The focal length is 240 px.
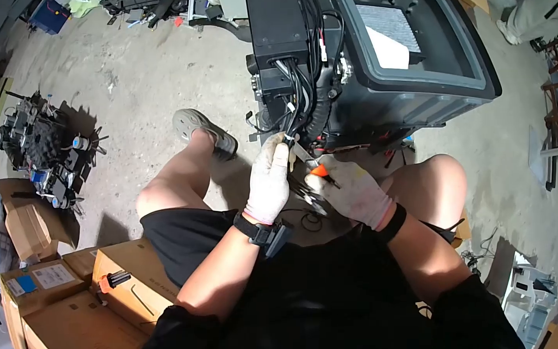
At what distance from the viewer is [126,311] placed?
0.544 m

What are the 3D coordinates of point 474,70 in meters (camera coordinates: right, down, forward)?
(0.394, -0.227, 0.330)

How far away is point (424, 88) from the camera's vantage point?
0.333 metres

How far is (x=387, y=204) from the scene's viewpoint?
352 mm

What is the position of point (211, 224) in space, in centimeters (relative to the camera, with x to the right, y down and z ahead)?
(-12.6, 9.2, 43.2)

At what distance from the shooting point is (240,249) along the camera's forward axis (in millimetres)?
360

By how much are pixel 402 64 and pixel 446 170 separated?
0.258 metres

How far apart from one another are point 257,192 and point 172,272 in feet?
0.783

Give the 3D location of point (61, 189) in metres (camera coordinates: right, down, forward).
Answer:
(-1.048, 0.030, 0.801)

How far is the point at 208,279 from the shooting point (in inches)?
13.49

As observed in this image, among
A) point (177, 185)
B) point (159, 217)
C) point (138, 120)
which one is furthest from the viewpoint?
point (138, 120)

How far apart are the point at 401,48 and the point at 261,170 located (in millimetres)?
427

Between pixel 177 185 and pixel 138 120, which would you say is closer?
pixel 177 185

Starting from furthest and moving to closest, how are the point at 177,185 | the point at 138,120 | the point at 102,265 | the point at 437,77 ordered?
1. the point at 138,120
2. the point at 102,265
3. the point at 177,185
4. the point at 437,77

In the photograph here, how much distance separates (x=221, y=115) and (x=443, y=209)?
83.9 cm

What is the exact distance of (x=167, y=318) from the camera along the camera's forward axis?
0.288 m

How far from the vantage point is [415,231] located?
0.333 m

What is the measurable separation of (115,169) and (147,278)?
55.2cm

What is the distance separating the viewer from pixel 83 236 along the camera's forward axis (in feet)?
2.949

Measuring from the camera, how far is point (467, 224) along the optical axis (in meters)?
0.773

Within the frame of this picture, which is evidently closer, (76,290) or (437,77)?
(437,77)

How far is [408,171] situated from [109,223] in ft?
3.882

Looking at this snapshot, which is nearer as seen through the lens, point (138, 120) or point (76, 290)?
point (76, 290)
